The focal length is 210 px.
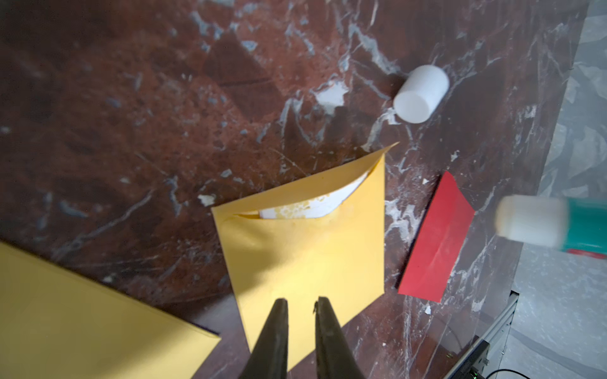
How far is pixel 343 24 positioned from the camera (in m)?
0.11

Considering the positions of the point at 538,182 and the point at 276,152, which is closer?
the point at 276,152

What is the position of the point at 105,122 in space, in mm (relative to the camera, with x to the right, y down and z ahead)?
(-62, -20, 67)

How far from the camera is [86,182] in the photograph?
6.7 cm

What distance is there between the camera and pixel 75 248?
0.226ft

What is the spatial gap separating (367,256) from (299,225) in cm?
6.9

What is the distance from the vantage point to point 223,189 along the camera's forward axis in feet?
0.30

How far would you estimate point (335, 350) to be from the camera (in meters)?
0.07

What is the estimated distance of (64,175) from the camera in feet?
0.21

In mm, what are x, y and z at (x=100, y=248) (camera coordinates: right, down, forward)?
(-69, 19, 72)

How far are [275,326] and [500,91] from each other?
1.034 feet

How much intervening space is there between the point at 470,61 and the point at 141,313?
277 mm

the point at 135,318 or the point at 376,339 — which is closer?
the point at 135,318

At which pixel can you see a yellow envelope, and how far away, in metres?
(305, 249), 0.120 metres

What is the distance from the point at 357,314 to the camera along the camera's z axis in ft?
0.53

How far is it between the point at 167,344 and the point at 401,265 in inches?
6.81

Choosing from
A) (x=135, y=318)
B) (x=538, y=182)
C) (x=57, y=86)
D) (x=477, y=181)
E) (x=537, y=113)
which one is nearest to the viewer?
(x=57, y=86)

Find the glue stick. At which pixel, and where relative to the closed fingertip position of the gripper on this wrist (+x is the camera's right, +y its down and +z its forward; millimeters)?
(551, 226), offset (107, -35, -4)

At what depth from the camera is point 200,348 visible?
98 mm
